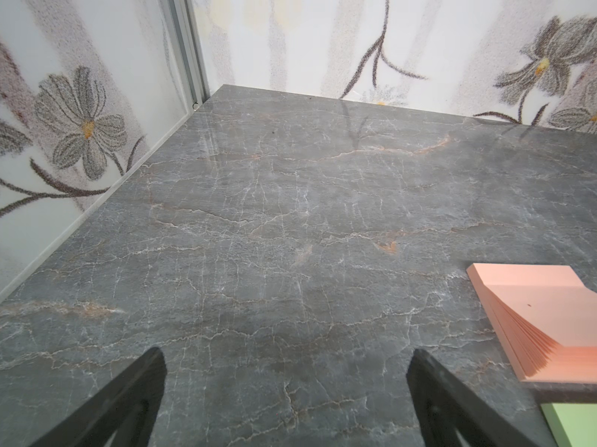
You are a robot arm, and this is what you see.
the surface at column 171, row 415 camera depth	13.7 centimeters.
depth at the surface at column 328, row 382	15.3 centimeters.
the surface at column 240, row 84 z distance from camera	43.5 centimeters.
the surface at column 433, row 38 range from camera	36.5 centimeters.
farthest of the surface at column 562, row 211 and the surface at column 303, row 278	The surface at column 562, row 211.
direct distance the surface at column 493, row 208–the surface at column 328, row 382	22.5 centimeters.
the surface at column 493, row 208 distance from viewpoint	25.5 centimeters.
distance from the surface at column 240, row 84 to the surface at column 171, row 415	44.8 centimeters.
